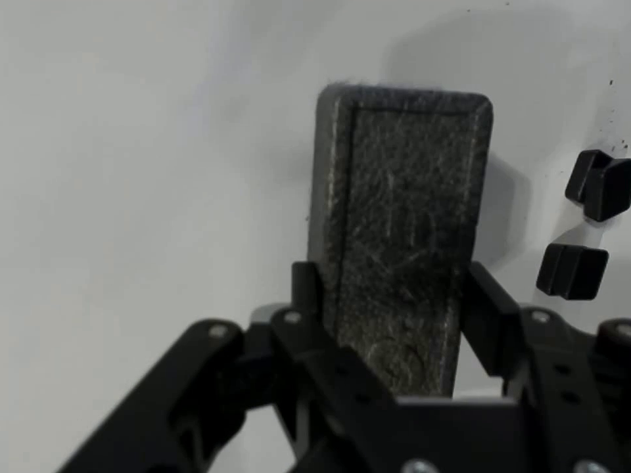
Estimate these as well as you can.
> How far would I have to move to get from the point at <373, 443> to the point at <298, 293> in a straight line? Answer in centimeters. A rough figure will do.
approx 7 centimeters
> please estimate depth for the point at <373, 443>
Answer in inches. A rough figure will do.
About 3 inches from the camera.
